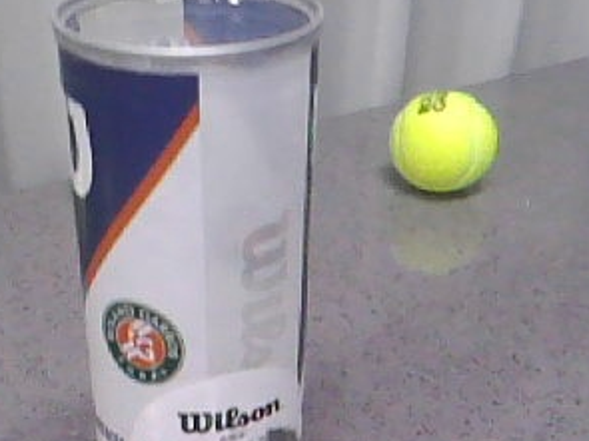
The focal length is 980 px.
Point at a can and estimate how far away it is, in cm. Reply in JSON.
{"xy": [186, 68], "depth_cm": 24.4}
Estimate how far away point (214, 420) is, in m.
0.305
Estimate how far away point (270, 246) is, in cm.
27.9
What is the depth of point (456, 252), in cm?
56.9
